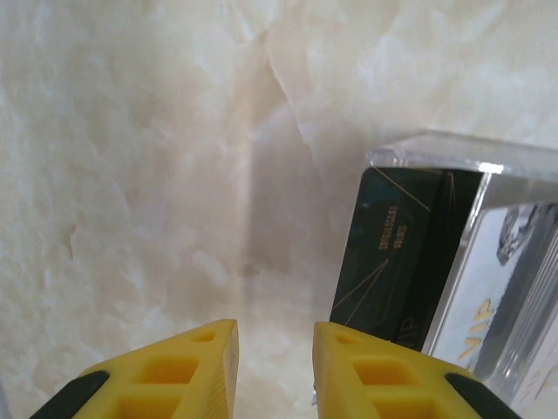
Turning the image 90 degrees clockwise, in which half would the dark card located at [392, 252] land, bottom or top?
bottom
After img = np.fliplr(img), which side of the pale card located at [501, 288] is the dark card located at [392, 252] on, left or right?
right
